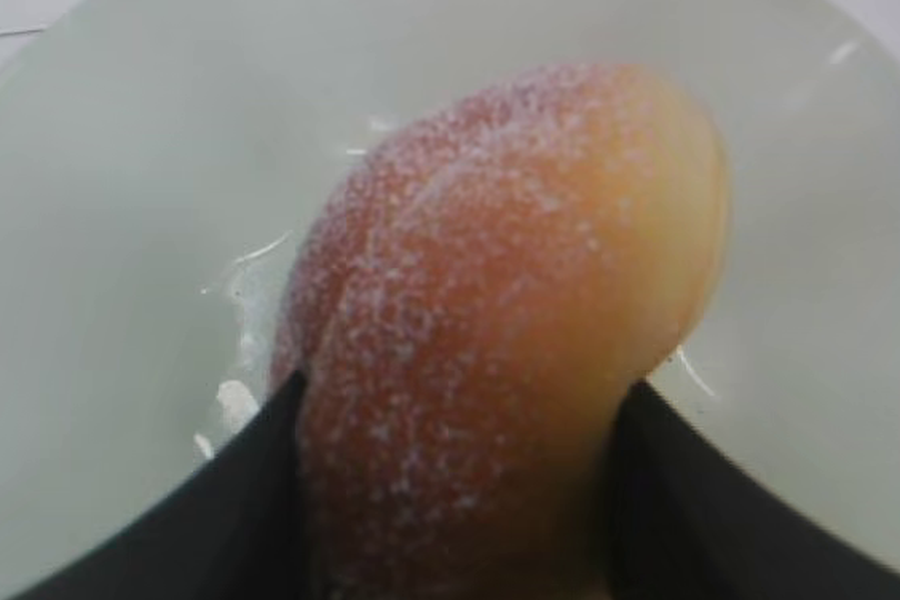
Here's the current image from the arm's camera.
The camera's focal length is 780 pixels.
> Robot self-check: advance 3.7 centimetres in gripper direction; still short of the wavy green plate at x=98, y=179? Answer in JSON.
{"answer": true}
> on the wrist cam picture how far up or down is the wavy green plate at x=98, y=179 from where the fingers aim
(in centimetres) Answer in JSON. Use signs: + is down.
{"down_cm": -2.0}
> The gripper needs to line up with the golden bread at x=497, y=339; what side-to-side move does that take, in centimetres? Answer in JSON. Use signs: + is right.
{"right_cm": 0.3}
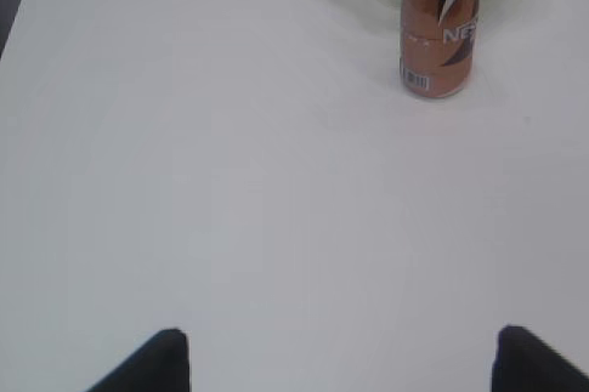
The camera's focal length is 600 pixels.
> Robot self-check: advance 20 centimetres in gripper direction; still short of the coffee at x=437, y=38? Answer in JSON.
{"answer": true}
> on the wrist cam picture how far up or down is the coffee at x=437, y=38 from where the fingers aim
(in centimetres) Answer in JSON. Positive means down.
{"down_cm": -3.6}
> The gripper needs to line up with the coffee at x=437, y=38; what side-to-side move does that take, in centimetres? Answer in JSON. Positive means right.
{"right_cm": 7.4}
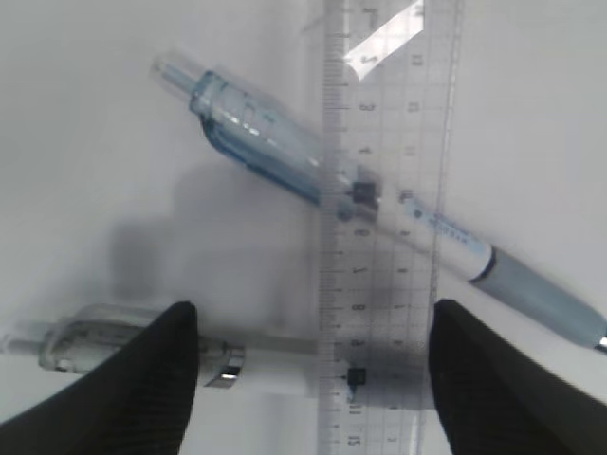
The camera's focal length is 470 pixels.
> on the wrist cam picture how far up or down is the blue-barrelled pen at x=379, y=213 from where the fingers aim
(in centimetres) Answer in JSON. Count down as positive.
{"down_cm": -3.2}
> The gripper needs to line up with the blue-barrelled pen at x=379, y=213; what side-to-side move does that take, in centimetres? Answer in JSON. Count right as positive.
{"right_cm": 1.6}
